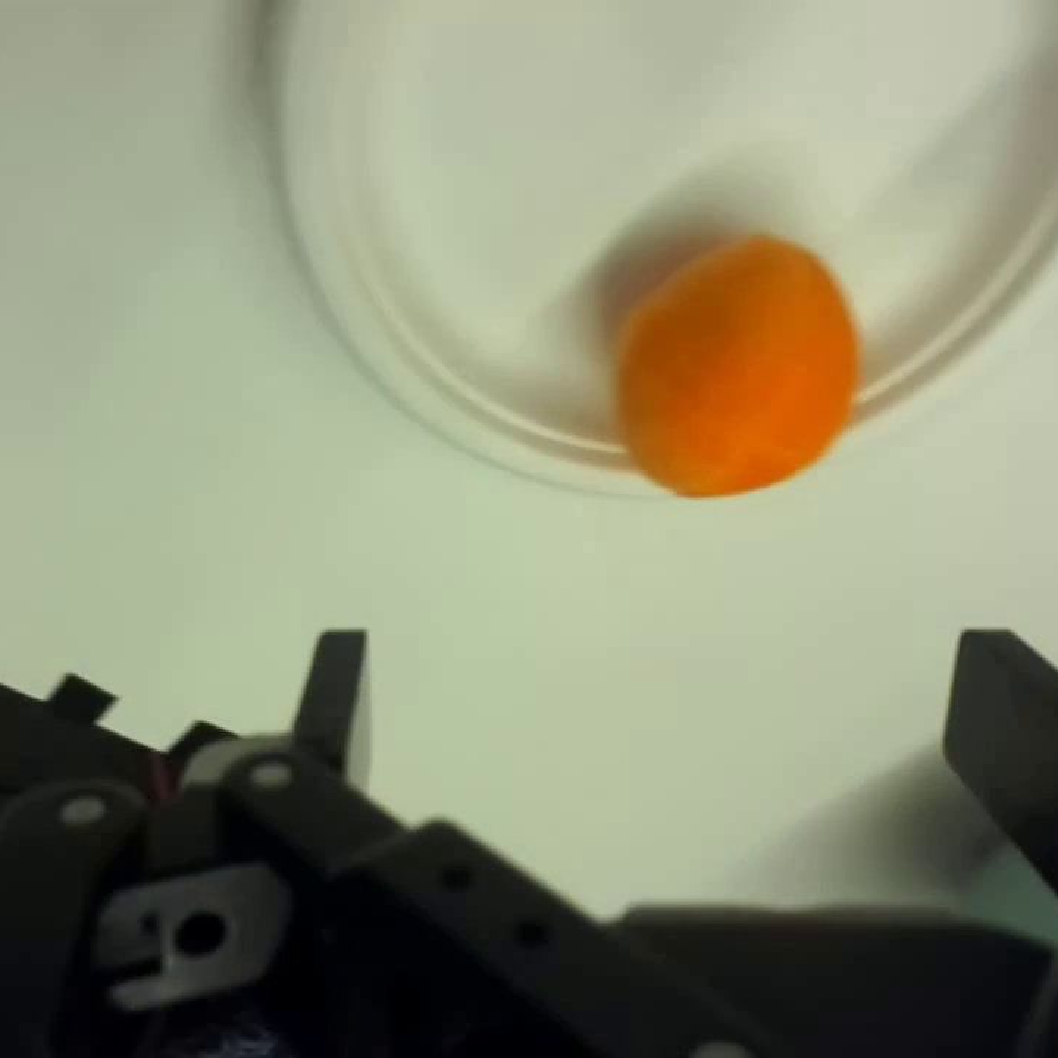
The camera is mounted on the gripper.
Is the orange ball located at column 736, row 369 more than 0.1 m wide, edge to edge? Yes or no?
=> No
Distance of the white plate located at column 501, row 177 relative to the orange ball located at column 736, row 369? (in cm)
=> Around 6.4 cm
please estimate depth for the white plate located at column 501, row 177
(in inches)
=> Around 9.1 in
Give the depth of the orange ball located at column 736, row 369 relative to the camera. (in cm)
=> Around 22.1 cm
